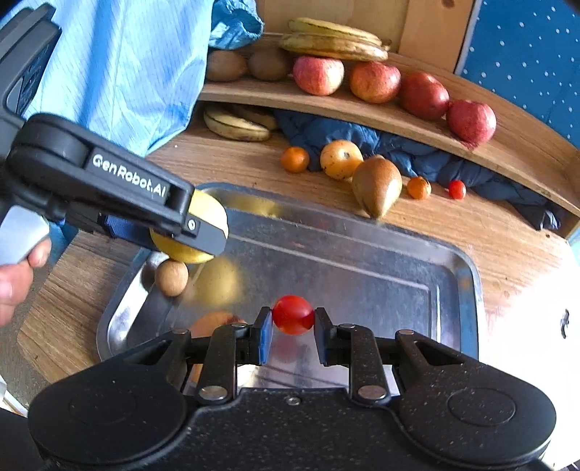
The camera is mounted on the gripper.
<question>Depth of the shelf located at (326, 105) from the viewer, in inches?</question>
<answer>11.5 in</answer>
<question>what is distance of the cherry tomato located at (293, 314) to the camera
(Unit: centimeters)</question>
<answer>13.3 cm</answer>
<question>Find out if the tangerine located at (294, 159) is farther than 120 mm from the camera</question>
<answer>Yep</answer>
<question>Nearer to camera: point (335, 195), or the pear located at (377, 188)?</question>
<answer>The pear located at (377, 188)</answer>
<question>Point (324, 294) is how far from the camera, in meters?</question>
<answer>0.216 m</answer>
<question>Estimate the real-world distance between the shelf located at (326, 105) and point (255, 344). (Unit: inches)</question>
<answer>11.5 in</answer>
